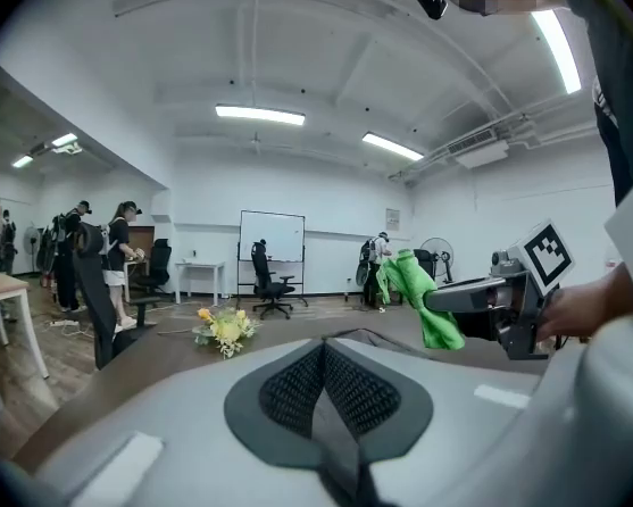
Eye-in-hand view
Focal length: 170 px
Q1. camera to the spot at (361, 201) distance pls
In m, please. Round it.
A1. 3.8 metres

Q2. Depth to the spot at (241, 255), please. In m, please. Round it.
A2. 2.9 metres

Q3. How far into the scene is the spot at (290, 175), counting from the camera in m? Round it.
A3. 3.4 metres

